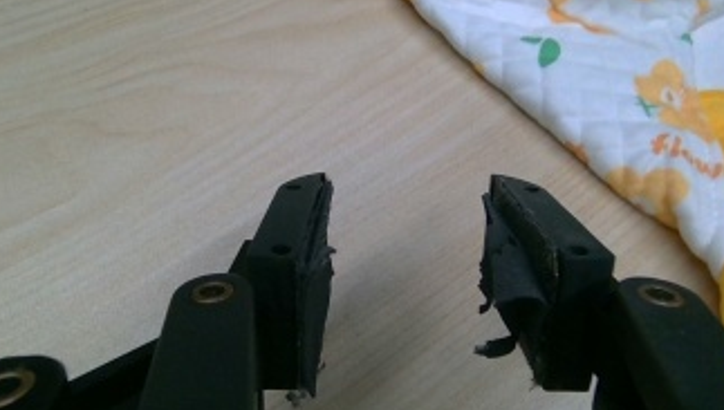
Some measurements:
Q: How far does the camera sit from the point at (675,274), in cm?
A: 14 cm
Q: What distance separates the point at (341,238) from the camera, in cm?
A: 13 cm
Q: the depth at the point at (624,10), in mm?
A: 175 mm
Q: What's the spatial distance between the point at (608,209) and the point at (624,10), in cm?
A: 8 cm
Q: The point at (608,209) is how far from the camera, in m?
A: 0.14 m
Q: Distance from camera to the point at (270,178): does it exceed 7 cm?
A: yes
